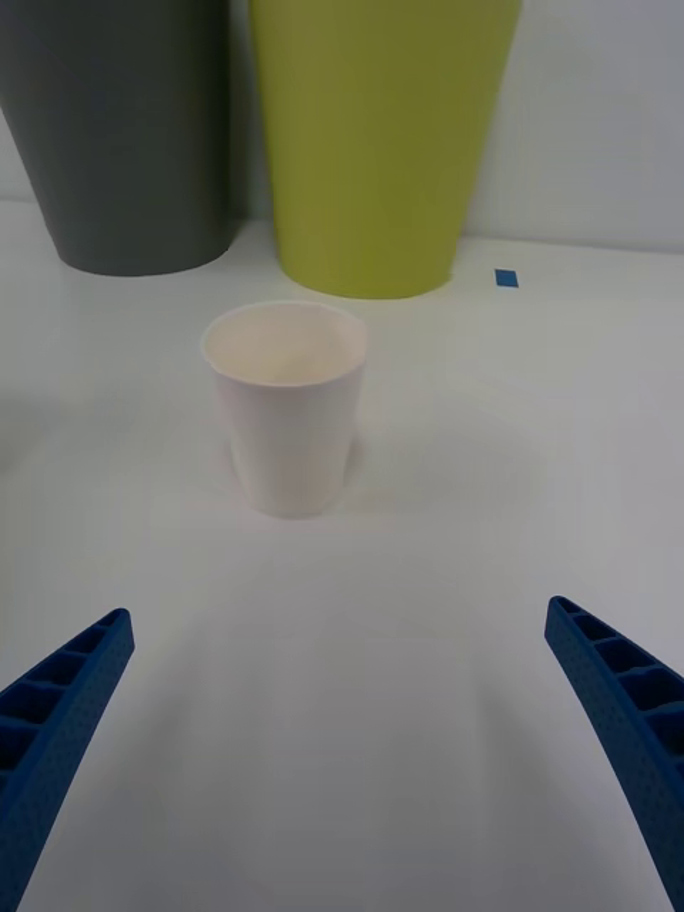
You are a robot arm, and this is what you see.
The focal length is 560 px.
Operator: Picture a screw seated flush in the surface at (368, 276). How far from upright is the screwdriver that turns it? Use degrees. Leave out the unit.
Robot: 88
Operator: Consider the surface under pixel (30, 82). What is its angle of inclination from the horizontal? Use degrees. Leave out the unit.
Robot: 74
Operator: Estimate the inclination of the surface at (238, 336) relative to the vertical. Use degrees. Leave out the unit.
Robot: 17
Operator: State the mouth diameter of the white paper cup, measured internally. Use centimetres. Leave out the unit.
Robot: 6
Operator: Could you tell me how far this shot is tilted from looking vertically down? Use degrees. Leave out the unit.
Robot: 50
